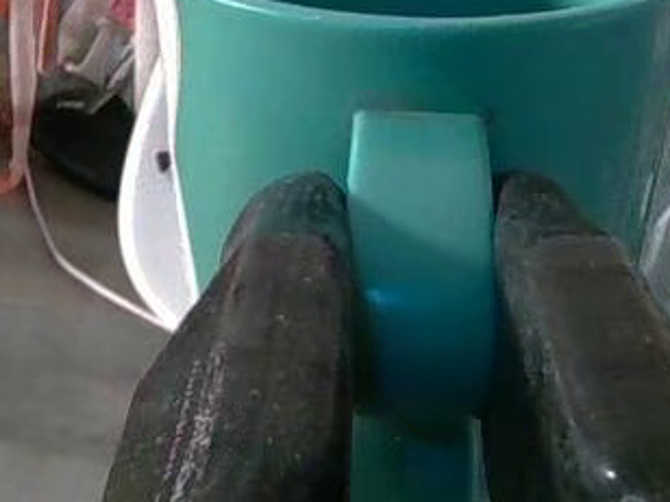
Is the point at (375, 355) or is the point at (655, 64) the farther one from the camera?
Answer: the point at (655, 64)
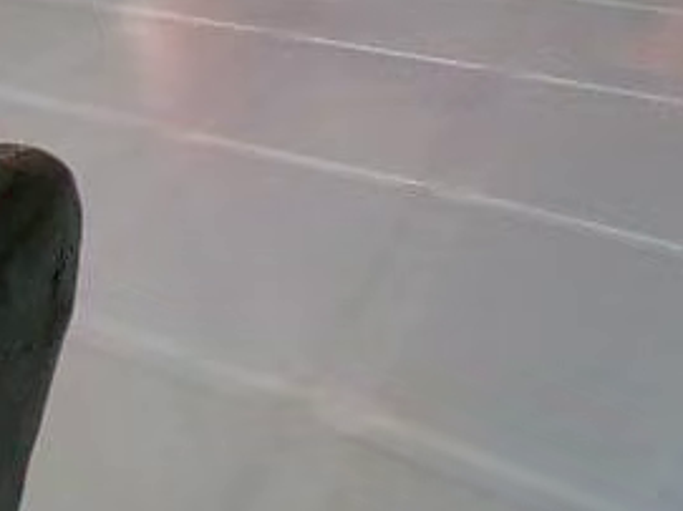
Is the point at (487, 504) or is the point at (681, 99) the farther one from the camera?
Answer: the point at (681, 99)
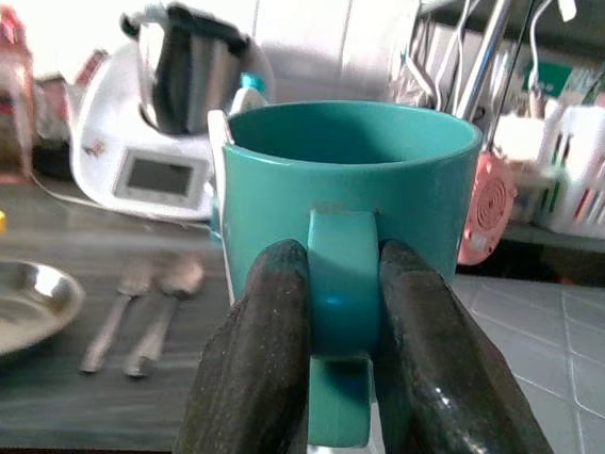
Is the point at (550, 408) or is the point at (30, 436) the farther one from the camera?
Answer: the point at (550, 408)
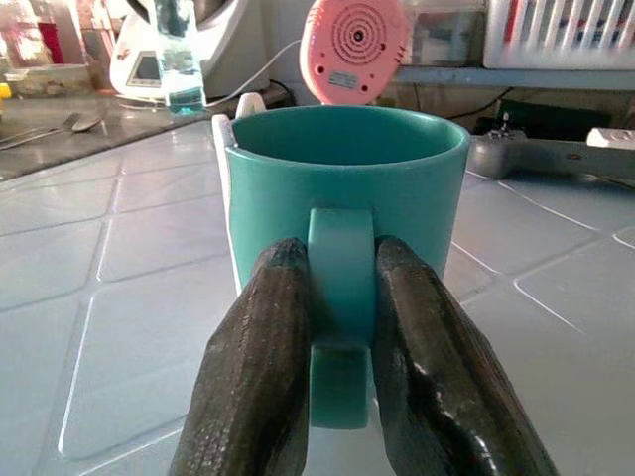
Is the point at (571, 75) or is the point at (268, 347) the farther one from the camera?
Answer: the point at (571, 75)
